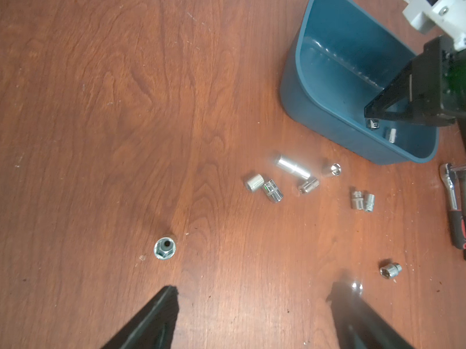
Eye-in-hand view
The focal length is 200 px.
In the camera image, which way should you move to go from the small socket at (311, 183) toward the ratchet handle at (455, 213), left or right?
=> right
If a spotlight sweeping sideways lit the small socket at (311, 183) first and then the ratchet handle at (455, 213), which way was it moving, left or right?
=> right
